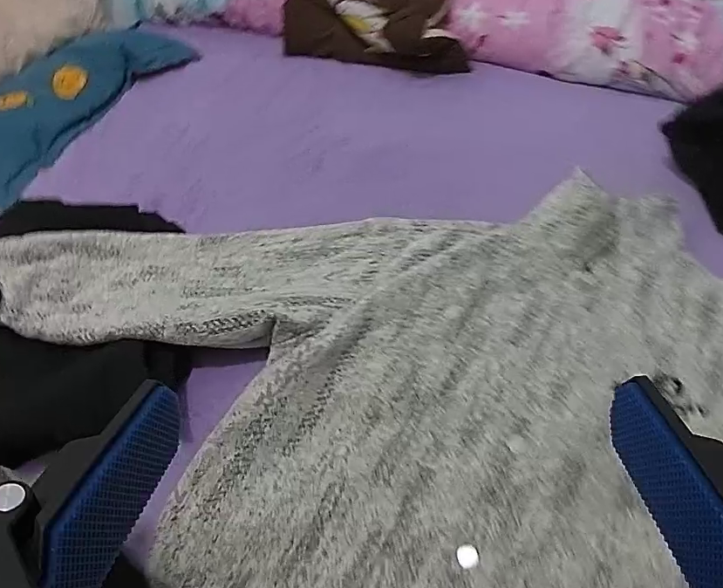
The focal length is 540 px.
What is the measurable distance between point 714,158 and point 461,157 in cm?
39.0

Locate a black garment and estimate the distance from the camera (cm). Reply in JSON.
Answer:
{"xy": [56, 394], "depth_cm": 47.6}

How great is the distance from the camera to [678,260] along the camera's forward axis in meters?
0.549

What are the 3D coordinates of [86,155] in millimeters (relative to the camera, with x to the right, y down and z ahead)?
(-540, -256, 927)

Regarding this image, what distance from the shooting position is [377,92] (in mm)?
975

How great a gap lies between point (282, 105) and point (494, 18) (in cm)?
46.6

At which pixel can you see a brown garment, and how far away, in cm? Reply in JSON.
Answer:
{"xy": [371, 12], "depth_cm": 102.1}

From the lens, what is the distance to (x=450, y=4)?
99.9 centimetres

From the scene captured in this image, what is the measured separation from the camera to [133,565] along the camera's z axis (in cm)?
43.4

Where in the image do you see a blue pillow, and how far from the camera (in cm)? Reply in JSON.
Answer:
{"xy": [38, 106], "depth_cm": 97.0}

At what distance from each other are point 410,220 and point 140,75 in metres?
0.895

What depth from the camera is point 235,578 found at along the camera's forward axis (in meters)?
0.414

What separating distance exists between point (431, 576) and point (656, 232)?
1.510ft

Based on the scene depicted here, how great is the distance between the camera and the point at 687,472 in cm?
8.2

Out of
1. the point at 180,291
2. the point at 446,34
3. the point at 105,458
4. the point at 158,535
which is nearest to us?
the point at 105,458

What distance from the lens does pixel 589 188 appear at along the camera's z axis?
579 millimetres

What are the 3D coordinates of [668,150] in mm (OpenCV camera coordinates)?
(500, -226, 752)

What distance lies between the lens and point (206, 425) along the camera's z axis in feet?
1.685

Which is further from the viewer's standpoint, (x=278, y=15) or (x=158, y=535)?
(x=278, y=15)

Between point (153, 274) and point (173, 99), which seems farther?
point (173, 99)
